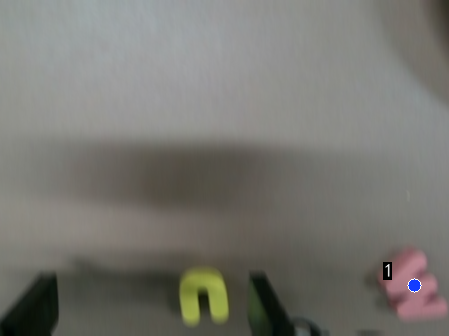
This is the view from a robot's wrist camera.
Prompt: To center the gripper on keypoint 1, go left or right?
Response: right

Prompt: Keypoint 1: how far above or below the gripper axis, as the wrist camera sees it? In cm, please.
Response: down: 0.3 cm

